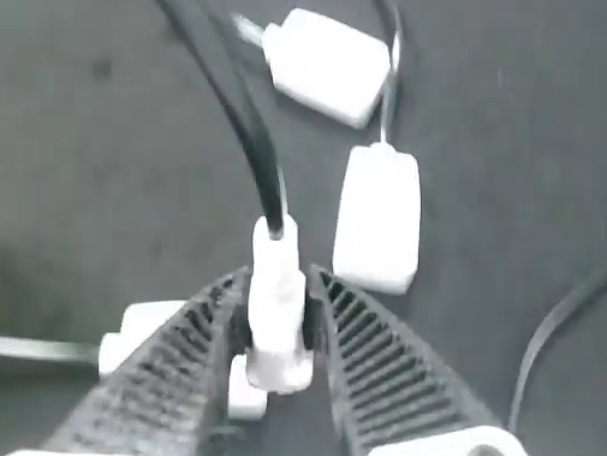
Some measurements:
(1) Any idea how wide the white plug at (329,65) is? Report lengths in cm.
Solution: Around 4.2 cm.
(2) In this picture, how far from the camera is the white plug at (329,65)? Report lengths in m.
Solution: Around 0.252 m.
